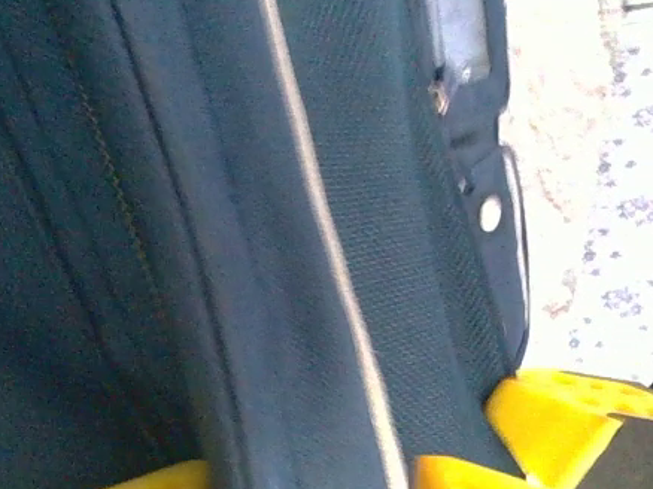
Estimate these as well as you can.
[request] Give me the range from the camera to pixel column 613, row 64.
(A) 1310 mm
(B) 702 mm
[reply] B
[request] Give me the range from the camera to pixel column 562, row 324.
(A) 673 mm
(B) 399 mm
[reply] A
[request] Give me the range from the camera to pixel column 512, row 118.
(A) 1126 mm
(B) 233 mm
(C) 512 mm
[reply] C
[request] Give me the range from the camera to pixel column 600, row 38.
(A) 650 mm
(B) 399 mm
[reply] A
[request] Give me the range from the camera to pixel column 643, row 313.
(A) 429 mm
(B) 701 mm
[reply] B
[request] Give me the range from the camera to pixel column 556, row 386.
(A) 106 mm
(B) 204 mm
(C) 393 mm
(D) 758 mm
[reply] B
